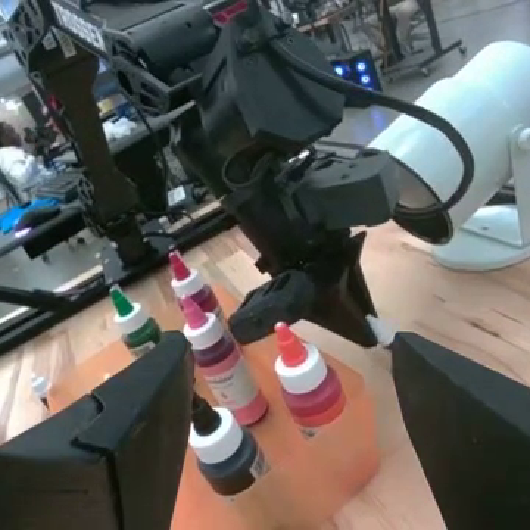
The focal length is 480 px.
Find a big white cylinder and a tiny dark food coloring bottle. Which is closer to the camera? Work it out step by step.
Big white cylinder: pixel (501, 96), depth ≈ 36.8 cm
Tiny dark food coloring bottle: pixel (233, 464), depth ≈ 24.8 cm
Compare the depths: 24.8 < 36.8
Answer: tiny dark food coloring bottle
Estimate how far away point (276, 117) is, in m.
0.249
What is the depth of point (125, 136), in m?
1.258
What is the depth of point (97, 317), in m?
0.713
